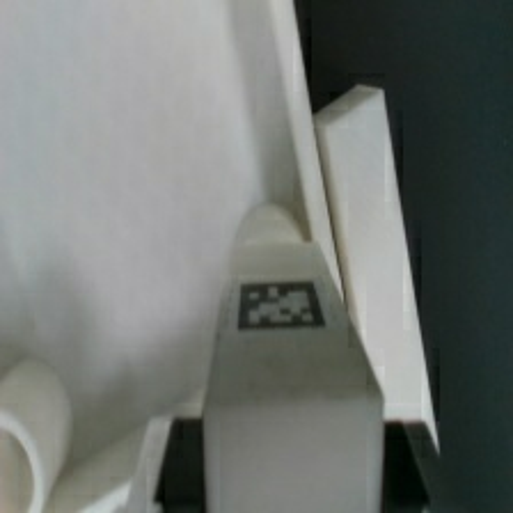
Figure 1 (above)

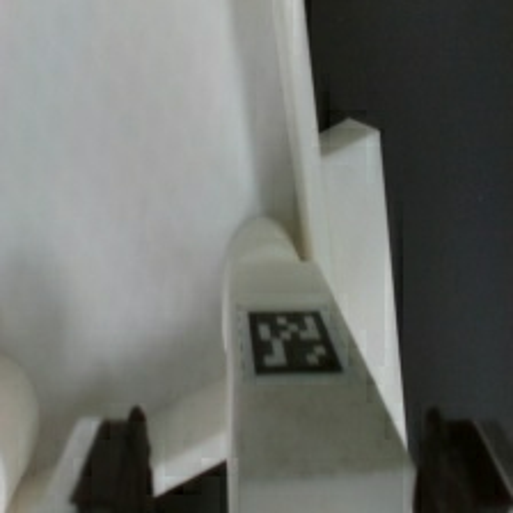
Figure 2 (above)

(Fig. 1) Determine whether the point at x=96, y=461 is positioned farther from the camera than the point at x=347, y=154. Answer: Yes
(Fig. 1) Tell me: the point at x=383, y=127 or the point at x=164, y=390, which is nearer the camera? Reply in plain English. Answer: I'd say the point at x=383, y=127.
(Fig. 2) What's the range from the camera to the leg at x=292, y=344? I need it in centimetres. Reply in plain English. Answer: Approximately 8.9 cm.
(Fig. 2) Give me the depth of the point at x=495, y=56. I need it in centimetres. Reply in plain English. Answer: The point at x=495, y=56 sits about 15.4 cm away.
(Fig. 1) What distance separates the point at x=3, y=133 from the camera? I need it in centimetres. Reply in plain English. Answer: Somewhere near 14.6 cm.
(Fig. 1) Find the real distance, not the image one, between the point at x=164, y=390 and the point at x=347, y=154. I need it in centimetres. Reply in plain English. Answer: Roughly 10.1 cm.
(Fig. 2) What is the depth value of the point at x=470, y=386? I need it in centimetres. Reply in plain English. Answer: Estimated at 17.9 cm.
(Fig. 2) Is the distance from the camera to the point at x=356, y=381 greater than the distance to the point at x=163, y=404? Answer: No
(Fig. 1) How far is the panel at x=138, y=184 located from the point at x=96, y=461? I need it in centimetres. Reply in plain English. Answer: About 7.6 cm, straight-line.
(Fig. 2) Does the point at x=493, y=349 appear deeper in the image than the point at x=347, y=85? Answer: Yes
